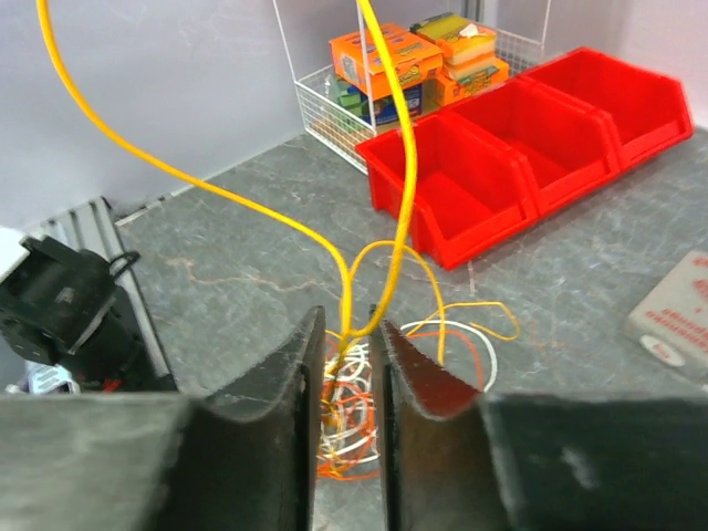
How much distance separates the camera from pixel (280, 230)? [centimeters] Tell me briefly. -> Looks like 54.2 centimeters.
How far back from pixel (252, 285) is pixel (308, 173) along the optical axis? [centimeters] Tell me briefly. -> by 12.5 centimeters
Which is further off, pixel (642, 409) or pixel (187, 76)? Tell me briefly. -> Pixel (187, 76) is further.
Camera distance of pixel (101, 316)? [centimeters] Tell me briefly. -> 37.3 centimeters from the camera.
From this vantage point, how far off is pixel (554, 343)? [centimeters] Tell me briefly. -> Roughly 39.1 centimeters from the viewpoint.
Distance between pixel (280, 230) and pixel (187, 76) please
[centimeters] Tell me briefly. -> About 27.7 centimeters apart.
